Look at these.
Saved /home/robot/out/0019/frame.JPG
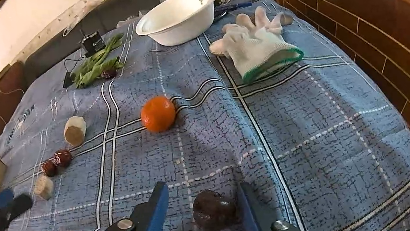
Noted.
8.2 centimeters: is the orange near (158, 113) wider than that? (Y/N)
N.

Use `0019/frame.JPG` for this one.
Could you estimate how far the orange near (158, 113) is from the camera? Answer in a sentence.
That's 16.8 centimeters.

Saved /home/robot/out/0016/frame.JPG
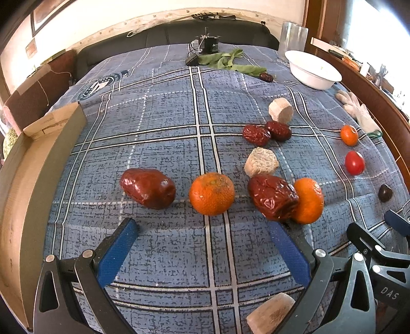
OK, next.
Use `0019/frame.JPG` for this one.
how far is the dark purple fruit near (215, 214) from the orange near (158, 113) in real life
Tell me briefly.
Roughly 9.9 centimeters in a straight line.

